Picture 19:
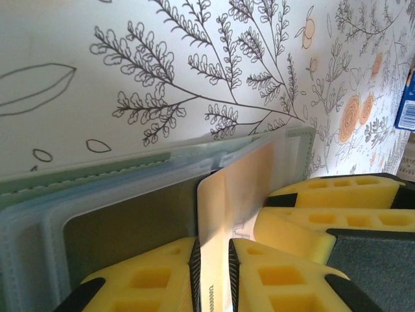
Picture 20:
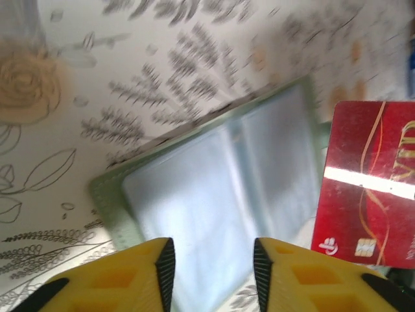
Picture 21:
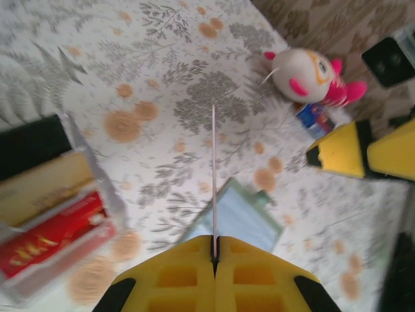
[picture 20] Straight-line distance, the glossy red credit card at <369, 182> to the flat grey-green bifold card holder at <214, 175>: 7.5 centimetres.
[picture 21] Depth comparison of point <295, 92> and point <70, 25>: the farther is point <295, 92>.
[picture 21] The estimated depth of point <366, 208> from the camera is 47.7 centimetres.
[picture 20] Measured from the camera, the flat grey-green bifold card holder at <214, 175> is 13.5 centimetres away.
